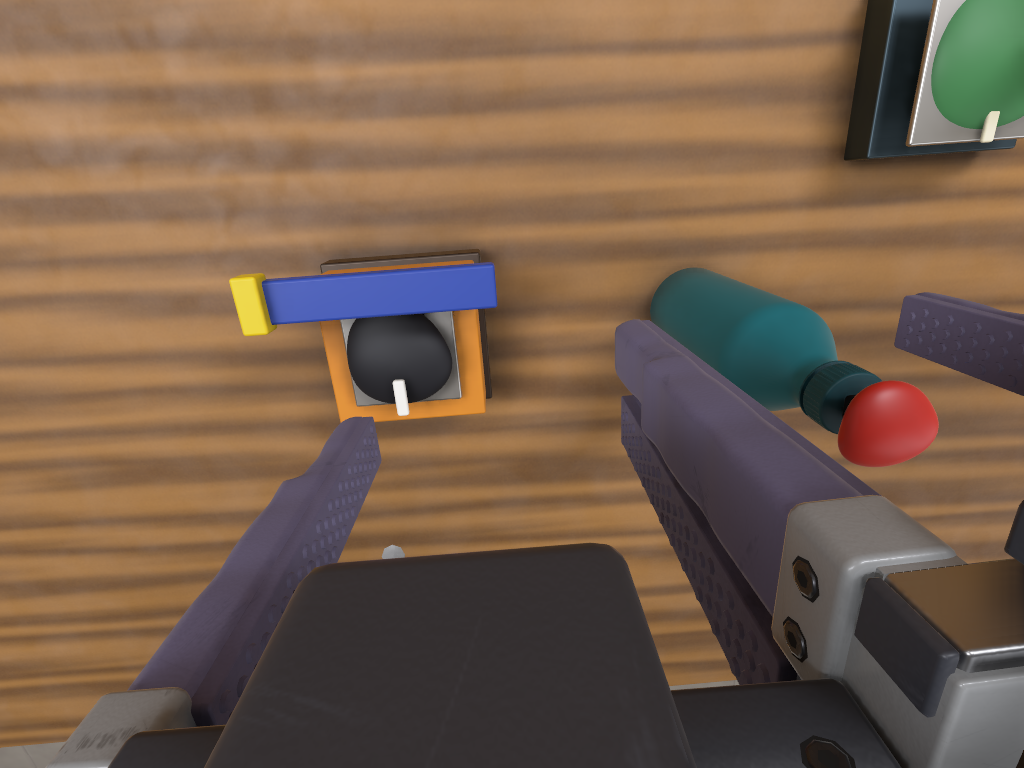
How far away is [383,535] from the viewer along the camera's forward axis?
50.0cm

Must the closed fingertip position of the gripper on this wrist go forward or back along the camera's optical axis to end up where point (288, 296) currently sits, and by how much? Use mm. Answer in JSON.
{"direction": "forward", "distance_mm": 129}

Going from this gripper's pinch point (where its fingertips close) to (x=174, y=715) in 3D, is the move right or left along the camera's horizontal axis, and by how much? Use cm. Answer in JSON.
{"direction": "left", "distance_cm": 4.1}

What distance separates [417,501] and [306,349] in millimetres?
174

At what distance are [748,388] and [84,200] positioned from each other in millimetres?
481

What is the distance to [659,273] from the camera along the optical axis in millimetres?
420

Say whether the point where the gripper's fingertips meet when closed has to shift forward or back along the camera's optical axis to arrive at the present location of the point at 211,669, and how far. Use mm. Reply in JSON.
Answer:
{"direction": "back", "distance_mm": 90}

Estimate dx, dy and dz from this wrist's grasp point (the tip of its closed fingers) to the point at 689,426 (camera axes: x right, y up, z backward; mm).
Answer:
(37, 7, 74)

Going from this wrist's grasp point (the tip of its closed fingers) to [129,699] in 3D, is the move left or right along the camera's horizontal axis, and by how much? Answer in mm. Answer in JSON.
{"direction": "left", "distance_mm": 48}

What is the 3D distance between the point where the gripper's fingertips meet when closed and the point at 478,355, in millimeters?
206

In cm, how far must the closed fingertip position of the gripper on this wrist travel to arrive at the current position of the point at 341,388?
23.9

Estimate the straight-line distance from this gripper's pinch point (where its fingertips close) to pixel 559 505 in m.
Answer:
0.349

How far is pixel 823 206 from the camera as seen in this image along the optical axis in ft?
1.335

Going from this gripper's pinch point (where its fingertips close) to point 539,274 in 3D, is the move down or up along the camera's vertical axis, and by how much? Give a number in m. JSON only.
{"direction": "up", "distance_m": 0.104}

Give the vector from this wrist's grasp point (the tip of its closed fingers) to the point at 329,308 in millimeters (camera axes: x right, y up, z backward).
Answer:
(-103, 59, -133)

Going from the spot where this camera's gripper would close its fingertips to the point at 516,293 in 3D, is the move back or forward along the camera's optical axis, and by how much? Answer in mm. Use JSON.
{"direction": "forward", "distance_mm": 253}

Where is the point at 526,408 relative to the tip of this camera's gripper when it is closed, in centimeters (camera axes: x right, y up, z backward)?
(1.7, -0.7, -29.0)

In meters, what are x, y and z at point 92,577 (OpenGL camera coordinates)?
(-0.412, -0.190, -0.502)

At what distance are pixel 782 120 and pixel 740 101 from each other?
36mm

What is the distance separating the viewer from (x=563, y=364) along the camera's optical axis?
1.459 feet
